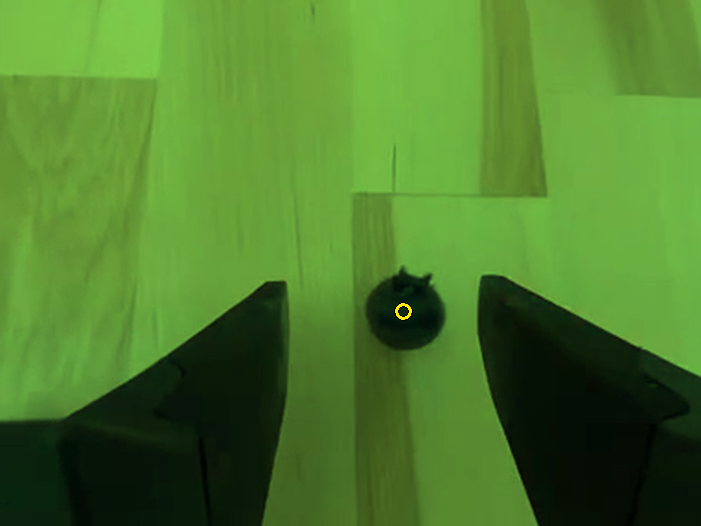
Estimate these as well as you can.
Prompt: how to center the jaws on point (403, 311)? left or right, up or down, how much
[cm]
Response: 0.5 centimetres right, 0.3 centimetres down.

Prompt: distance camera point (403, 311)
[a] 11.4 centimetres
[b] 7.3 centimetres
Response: a

